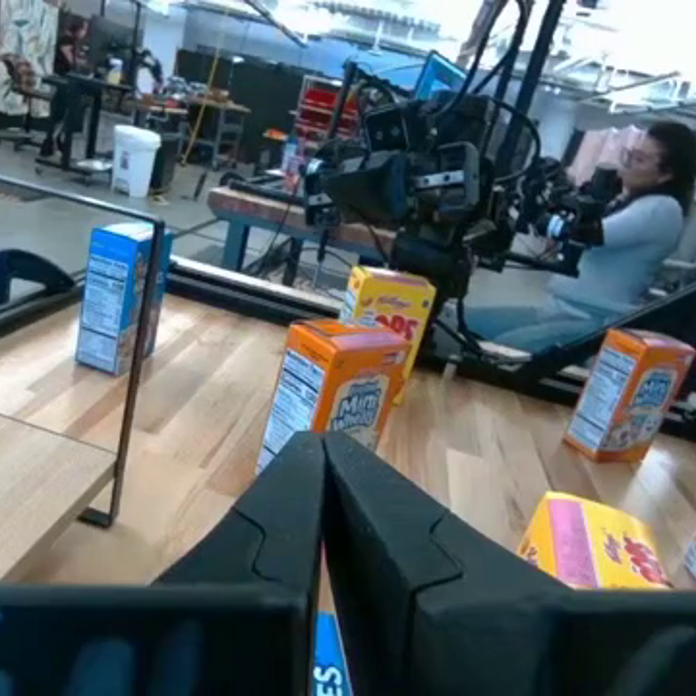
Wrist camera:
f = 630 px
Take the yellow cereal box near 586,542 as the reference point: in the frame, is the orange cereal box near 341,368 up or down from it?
Up
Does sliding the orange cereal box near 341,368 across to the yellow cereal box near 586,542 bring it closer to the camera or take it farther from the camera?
Closer
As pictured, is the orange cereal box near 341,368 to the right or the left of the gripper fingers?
Right
